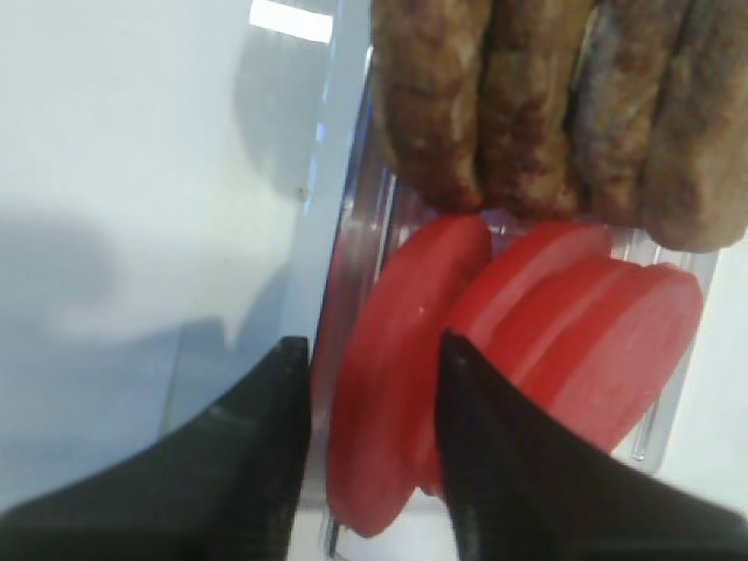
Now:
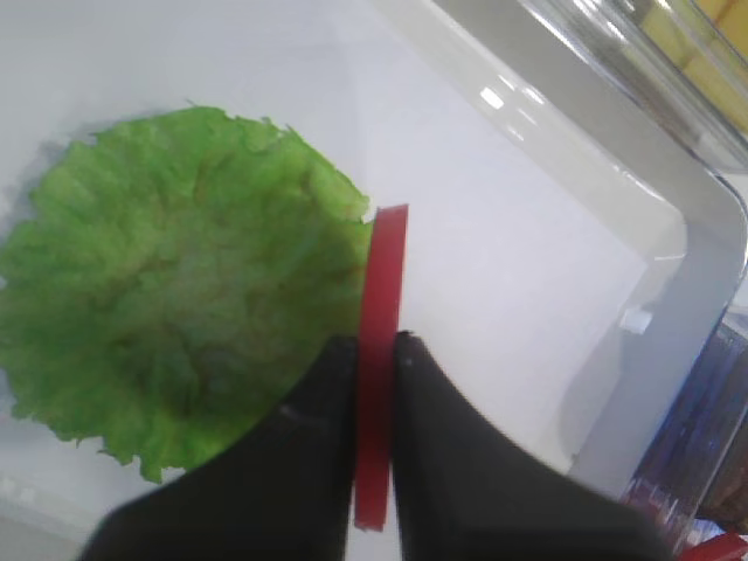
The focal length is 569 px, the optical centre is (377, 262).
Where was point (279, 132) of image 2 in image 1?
out of view
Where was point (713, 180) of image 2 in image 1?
out of view
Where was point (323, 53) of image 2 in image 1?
out of view
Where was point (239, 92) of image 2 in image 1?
out of view
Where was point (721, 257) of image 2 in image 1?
out of view
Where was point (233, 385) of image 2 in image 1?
out of view
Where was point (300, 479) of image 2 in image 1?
on the gripper
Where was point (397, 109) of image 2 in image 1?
out of view
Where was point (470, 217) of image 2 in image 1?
out of view
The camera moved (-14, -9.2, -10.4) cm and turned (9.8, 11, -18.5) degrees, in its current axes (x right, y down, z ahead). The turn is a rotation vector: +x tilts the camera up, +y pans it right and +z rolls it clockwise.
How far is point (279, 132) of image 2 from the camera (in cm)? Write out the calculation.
Match in image 1: out of view, so can't triangulate
Depth by eye ≈ 17.9 cm
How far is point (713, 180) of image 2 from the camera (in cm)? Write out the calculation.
Match in image 1: out of view, so can't triangulate
Depth by eye ≈ 24.3 cm
